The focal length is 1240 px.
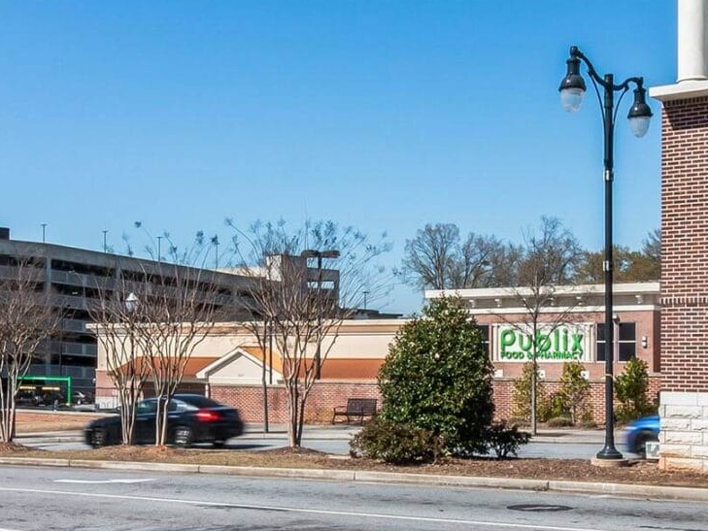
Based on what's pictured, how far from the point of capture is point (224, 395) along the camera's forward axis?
185ft

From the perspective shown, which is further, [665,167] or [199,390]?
[199,390]

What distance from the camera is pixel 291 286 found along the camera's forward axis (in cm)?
2986

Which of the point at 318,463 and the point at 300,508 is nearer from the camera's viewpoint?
the point at 300,508

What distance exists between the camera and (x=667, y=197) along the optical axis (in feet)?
70.0

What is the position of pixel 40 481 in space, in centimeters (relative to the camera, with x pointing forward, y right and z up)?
(2229, -569, -393)

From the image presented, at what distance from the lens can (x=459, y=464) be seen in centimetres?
2310

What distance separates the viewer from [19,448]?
103 ft

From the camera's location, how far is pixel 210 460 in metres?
25.5

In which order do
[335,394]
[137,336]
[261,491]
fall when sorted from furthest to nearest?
[335,394] → [137,336] → [261,491]

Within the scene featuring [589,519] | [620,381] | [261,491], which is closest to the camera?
[589,519]

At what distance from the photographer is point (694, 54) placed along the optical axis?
21.1 m

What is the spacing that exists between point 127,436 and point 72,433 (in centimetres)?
1814

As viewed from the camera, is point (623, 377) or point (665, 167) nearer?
point (665, 167)

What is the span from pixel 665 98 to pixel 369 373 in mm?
37701

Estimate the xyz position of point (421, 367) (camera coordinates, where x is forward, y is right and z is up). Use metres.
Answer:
(24.28, 1.32, -1.99)

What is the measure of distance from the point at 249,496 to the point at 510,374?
35164 mm

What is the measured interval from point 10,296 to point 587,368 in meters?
27.7

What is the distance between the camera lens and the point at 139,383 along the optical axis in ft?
106

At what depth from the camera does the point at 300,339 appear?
3010 cm

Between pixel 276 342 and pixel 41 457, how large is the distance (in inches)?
283

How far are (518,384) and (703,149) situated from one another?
96.9 ft

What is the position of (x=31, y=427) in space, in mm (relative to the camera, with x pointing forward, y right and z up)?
(52199, -13711, -6898)
